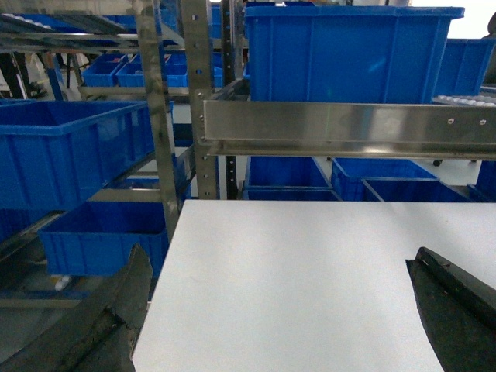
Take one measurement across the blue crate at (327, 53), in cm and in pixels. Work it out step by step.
True size ~ 32.4 cm
Edge pixels: (250, 52), (442, 55)
Apparent size = sqrt((442 - 250)**2 + (55 - 52)**2) = 192 px
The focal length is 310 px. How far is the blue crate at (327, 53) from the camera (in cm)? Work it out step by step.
Depth = focal length * true size / apparent size = 310 * 32.4 / 192 = 52.3 cm
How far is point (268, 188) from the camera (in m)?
1.19
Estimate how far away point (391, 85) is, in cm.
54.0
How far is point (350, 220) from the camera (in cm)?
56.8
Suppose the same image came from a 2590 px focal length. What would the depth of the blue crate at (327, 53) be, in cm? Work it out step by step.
Depth = focal length * true size / apparent size = 2590 * 32.4 / 192 = 437.1 cm
